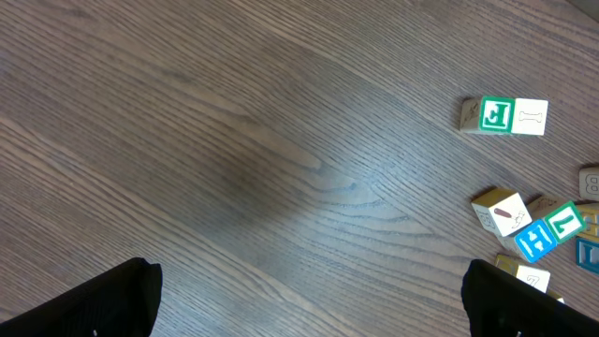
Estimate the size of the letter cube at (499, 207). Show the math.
Actual span ≈ 4.2 cm
Edge pixels: (491, 191), (512, 232)
Apparent span = √((512 - 491)² + (232 - 191)²) = 46 px
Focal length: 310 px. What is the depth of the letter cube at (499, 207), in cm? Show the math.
Depth = focal length · actual span / apparent span = 310 · 4.2 / 46 = 28.3 cm
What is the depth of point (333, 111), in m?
0.294
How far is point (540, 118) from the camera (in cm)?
26.3
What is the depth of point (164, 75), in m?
0.288
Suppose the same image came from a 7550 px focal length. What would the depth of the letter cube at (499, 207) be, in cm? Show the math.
Depth = focal length · actual span / apparent span = 7550 · 4.2 / 46 = 689.3 cm
